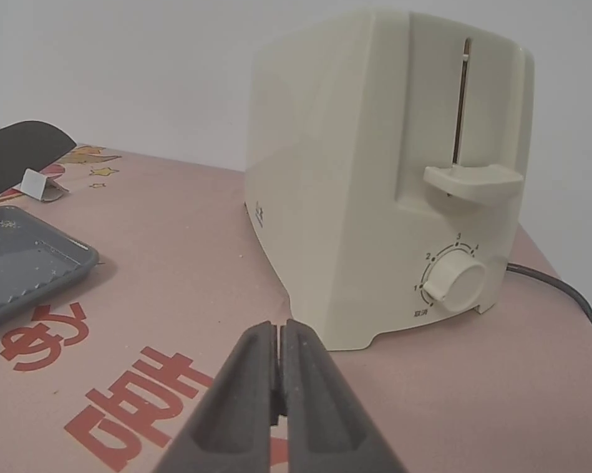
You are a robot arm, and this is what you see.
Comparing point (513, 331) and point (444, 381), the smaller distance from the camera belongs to point (444, 381).
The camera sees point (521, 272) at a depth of 0.23 meters.
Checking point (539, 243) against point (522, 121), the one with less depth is point (522, 121).
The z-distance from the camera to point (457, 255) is 0.15 meters.
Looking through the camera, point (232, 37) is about 0.38 meters away.
